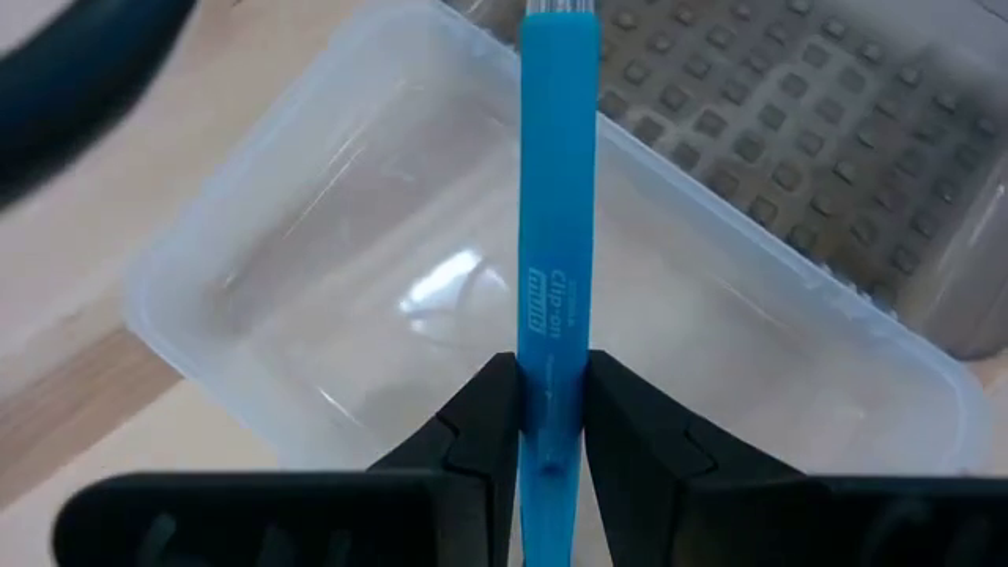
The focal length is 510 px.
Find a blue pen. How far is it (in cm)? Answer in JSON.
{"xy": [552, 485], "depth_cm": 9.7}
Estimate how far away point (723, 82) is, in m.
0.197
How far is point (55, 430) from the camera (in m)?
0.166
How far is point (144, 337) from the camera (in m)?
0.173
